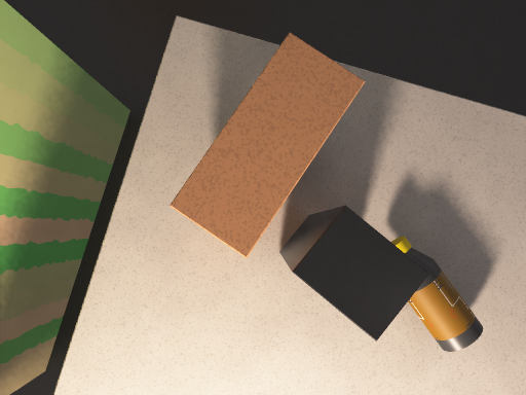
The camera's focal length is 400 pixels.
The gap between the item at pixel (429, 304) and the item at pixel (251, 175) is 129 mm.
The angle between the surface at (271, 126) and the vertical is 90 deg.
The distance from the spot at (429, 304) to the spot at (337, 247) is 231 mm.
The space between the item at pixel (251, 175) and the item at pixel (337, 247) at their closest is 31 mm.
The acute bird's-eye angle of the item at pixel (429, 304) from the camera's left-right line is 55 deg.
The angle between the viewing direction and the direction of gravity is 4 deg.
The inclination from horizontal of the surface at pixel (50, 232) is 90 deg.
